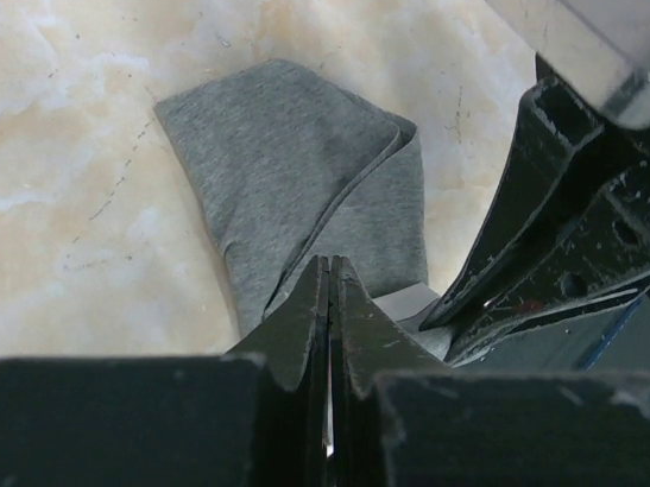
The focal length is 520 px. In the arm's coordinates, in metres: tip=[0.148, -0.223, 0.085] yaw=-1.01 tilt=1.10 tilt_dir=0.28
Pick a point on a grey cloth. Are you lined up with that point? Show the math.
Grey cloth: at (298, 159)
Spot straight below the gripper: (248, 273)
Offset right in the image ≈ 0.021 m
Offset up in the image ≈ 0.049 m
Image right, in the arm's axes = (cos(yaw), sin(yaw)) = (cos(-1.01), sin(-1.01)) = (0.532, -0.847)
Image up, in the arm's axes = (-sin(yaw), cos(yaw)) = (0.847, 0.532)
Move = offset right × image right + offset up × image up = 0.021 × (0.532, -0.847) + 0.049 × (0.847, 0.532) = (0.053, 0.008) m
Target = tip + move = (0.148, -0.223) + (0.053, 0.008) = (0.201, -0.215) m
Distance to move = √(0.053² + 0.008²) = 0.054 m
Lined up (within 0.02 m)? 0.054 ≥ 0.02, so no
